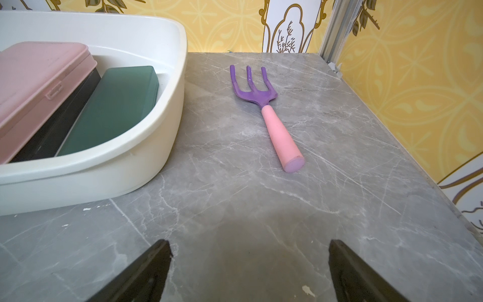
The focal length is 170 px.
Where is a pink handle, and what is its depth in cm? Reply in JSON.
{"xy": [292, 160], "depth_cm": 19.0}
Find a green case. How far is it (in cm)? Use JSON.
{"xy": [121, 102], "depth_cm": 21.7}
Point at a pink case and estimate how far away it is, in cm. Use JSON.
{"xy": [44, 69], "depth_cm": 19.7}
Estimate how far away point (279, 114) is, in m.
0.27
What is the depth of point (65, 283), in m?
0.13
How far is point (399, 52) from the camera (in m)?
0.30
